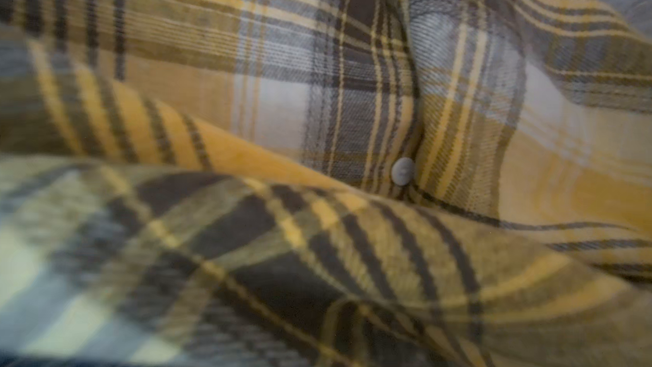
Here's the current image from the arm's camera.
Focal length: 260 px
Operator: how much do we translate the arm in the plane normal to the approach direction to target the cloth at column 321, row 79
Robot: Right by 0.006 m, then up by 0.080 m
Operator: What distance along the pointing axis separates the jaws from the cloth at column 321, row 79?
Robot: 0.028 m
